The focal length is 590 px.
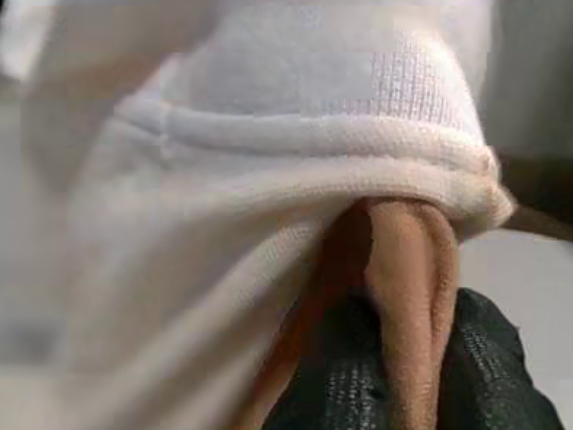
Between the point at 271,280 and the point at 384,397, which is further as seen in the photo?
the point at 271,280

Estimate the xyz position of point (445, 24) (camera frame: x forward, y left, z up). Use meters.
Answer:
(0.095, -0.026, 0.031)

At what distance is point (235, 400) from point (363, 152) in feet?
0.166

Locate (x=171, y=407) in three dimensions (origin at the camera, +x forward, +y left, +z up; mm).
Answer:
(110, 22, -36)

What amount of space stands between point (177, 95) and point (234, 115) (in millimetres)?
22

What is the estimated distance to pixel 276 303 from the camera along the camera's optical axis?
3.89 inches

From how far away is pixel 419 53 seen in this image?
0.294 feet

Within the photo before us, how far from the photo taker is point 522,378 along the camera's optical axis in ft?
0.212

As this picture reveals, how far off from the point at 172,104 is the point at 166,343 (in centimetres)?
4.7

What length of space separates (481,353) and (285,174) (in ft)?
0.137

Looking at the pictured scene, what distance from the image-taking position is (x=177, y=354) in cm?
10.7

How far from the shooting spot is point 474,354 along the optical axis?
0.215 feet

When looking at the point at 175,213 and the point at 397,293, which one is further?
the point at 175,213

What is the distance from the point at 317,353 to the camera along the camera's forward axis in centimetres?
6.9

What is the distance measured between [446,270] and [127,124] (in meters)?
0.085

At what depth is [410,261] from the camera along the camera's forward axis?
0.234ft

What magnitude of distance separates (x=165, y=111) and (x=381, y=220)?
0.062m

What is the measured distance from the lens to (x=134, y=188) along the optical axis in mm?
126

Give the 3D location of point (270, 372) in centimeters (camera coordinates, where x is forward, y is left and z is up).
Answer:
(10.3, 0.3, -2.8)

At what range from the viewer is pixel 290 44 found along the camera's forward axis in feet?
0.325
